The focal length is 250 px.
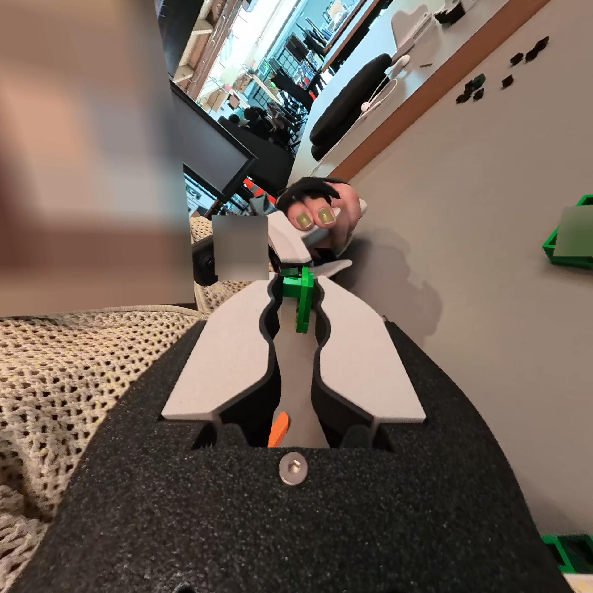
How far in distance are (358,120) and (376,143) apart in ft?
0.34

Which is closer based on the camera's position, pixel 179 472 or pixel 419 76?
pixel 179 472

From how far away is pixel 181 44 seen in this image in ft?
12.22

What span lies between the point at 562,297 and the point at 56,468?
1.057 feet

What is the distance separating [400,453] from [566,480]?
0.10 m

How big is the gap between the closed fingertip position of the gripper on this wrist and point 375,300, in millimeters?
106

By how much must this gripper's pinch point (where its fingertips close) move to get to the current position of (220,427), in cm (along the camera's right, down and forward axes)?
(-1.9, 4.2, -8.3)

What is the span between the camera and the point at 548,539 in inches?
3.19

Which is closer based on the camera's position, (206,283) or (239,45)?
(206,283)

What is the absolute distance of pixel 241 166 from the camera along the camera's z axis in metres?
0.68

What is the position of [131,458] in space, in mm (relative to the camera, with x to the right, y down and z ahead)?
(-36, 35, 54)

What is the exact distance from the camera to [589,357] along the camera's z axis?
0.11m

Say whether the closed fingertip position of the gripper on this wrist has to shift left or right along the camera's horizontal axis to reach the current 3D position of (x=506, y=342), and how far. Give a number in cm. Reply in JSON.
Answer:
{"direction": "right", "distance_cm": 11.1}

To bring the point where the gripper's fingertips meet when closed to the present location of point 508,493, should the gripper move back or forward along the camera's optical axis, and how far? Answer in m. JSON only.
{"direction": "back", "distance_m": 0.094}

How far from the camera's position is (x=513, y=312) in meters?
0.14

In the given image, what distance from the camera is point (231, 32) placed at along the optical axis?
4.80 meters

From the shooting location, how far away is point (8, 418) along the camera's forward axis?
0.16 m

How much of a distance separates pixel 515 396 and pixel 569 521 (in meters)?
0.04

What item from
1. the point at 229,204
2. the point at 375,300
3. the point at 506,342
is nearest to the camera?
the point at 506,342

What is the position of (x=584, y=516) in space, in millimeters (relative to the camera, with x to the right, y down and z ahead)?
(101, 77, 87)

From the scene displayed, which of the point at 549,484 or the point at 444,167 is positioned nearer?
the point at 549,484

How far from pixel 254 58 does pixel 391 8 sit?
5641 mm

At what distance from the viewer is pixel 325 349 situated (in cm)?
8.2

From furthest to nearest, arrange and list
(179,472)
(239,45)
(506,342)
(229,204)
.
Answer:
(239,45) → (229,204) → (506,342) → (179,472)

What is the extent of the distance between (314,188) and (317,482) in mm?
177

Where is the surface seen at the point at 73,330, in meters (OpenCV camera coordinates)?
(-0.211, 0.032, 0.236)

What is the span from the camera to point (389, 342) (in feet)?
0.28
